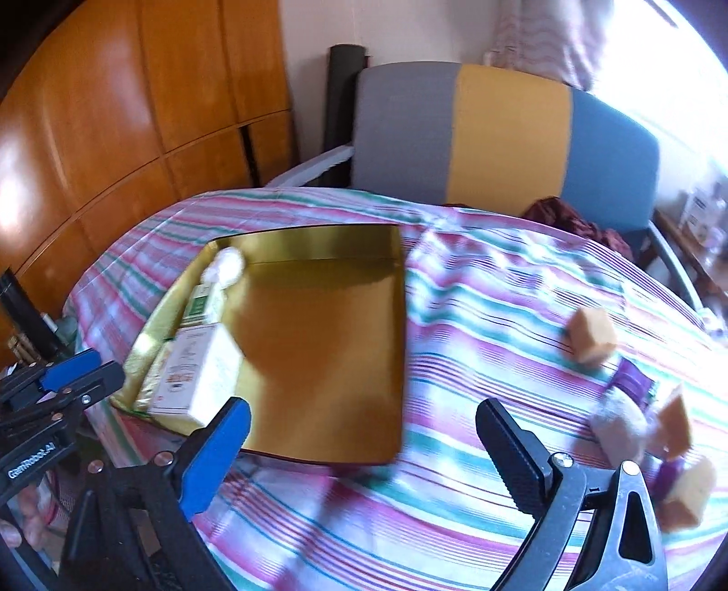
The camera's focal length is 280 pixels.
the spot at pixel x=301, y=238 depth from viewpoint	35.5 cm.
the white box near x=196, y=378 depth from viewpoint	19.3 cm.
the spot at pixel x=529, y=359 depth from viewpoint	24.7 cm.
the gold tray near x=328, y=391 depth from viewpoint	24.2 cm.
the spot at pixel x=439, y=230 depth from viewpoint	40.5 cm.
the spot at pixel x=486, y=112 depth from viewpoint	63.4 cm.
